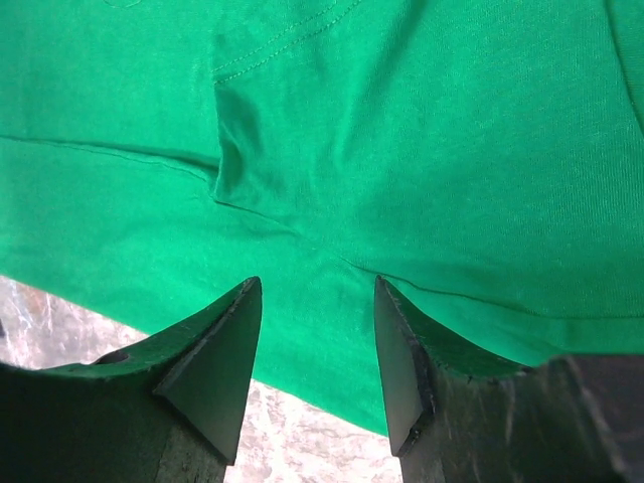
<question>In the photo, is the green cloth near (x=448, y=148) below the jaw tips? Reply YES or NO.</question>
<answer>NO.</answer>
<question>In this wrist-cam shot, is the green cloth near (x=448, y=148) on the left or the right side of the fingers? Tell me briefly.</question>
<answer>The green cloth? right.</answer>
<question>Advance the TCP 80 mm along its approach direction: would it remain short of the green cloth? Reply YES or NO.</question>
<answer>NO</answer>
